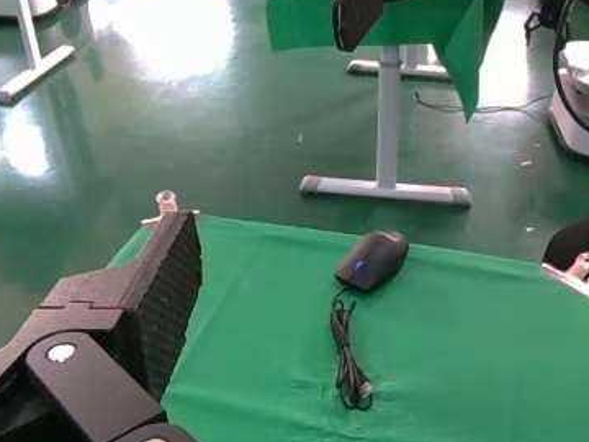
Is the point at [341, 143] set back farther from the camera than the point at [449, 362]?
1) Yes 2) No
1
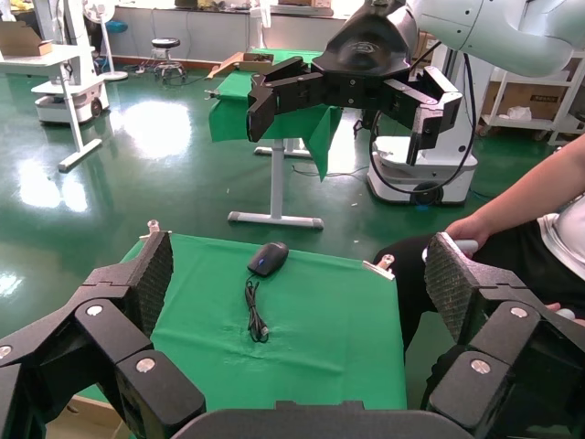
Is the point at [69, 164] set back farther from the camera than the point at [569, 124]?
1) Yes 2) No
2
